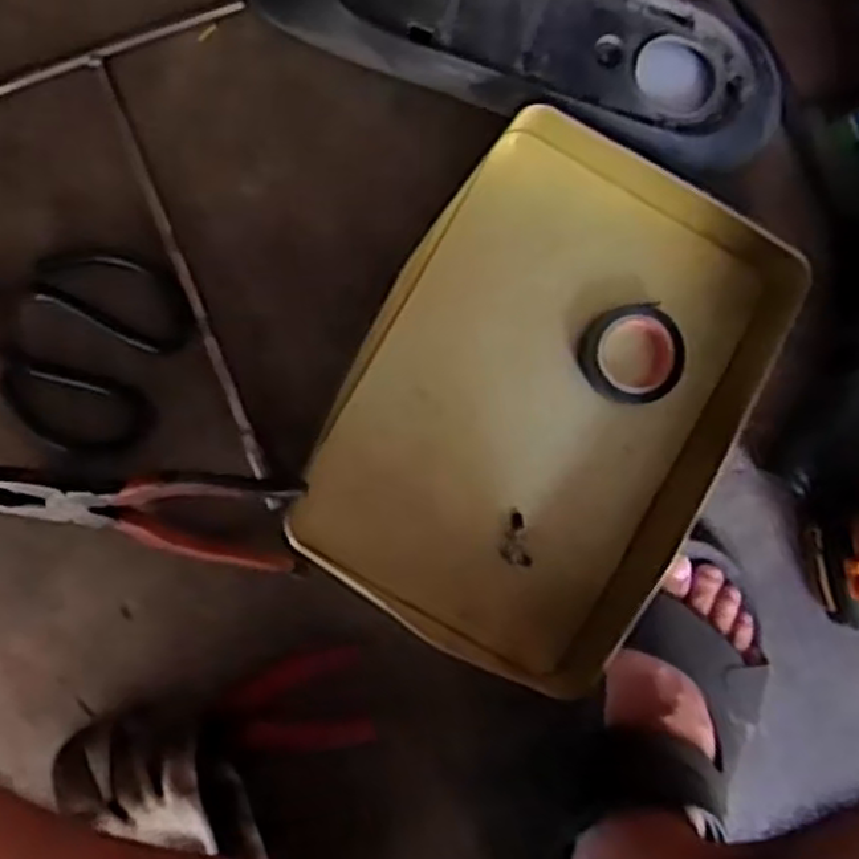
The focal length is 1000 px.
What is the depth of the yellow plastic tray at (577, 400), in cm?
61.4
